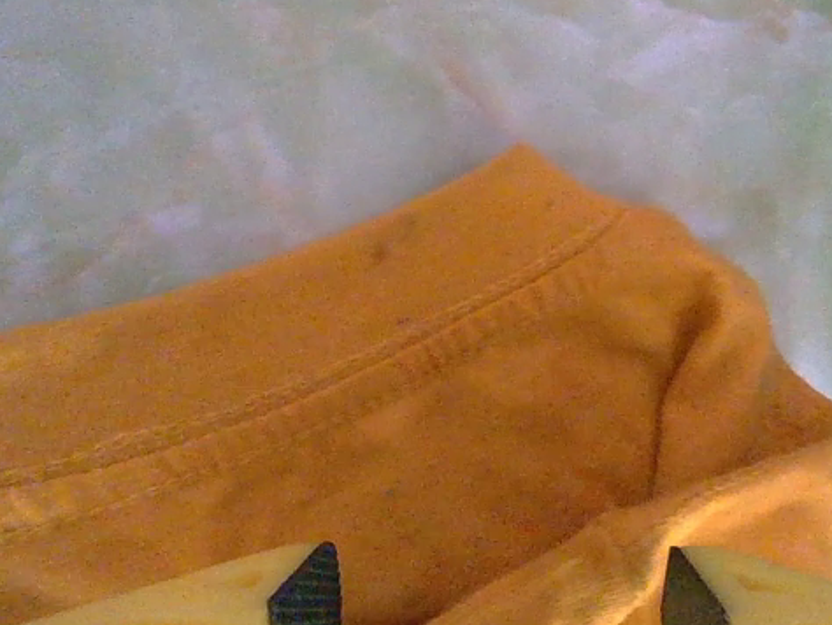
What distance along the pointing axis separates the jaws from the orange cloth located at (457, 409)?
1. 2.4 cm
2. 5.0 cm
1. 2.4 cm
